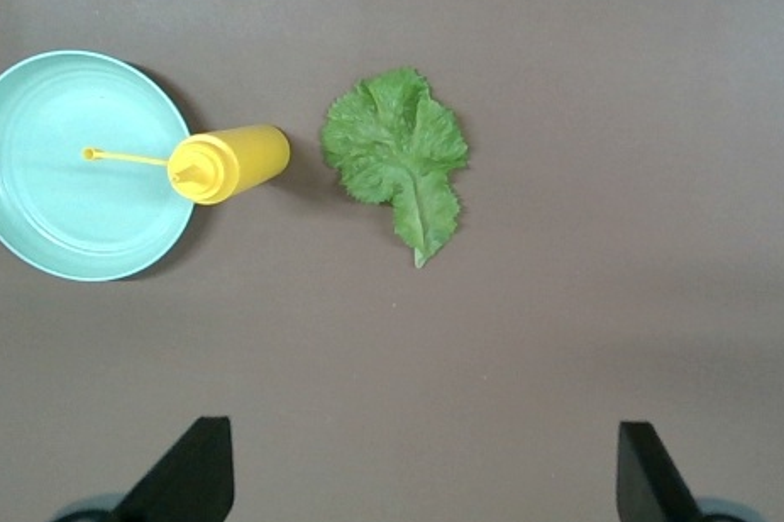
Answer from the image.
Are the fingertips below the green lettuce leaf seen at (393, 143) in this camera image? Yes.
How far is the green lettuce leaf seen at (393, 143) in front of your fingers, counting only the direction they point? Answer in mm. Something like 408 mm.
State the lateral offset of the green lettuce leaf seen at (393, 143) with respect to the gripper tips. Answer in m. Estimate: 0.06 m to the left.
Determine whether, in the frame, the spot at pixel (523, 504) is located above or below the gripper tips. The spot at pixel (523, 504) appears below the gripper tips in the frame.
